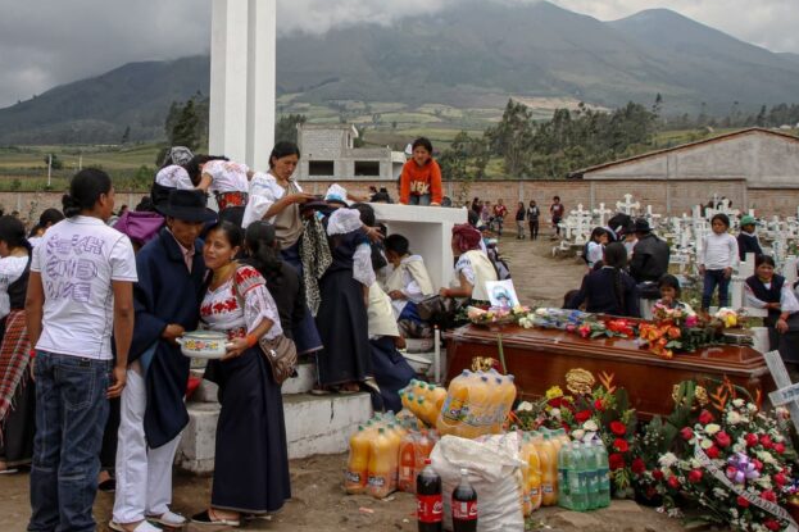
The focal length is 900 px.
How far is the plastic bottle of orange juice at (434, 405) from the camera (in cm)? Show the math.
Edges: (440, 386), (428, 427)
Actual size ≈ 27.9 cm
Apparent size = √((440 − 428)² + (427 − 386)²) = 43 px
Depth = focal length × actual size / apparent size = 900 × 27.9 / 43 = 584.0 cm
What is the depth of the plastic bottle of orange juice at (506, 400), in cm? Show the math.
Edges: (508, 374), (504, 431)
Actual size ≈ 35.3 cm
Apparent size = √((508 − 504)² + (431 − 374)²) = 57 px
Depth = focal length × actual size / apparent size = 900 × 35.3 / 57 = 557.4 cm
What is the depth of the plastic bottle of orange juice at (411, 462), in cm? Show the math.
Edges: (417, 432), (404, 492)
Actual size ≈ 37.4 cm
Apparent size = √((417 − 404)² + (492 − 432)²) = 61 px
Depth = focal length × actual size / apparent size = 900 × 37.4 / 61 = 551.8 cm
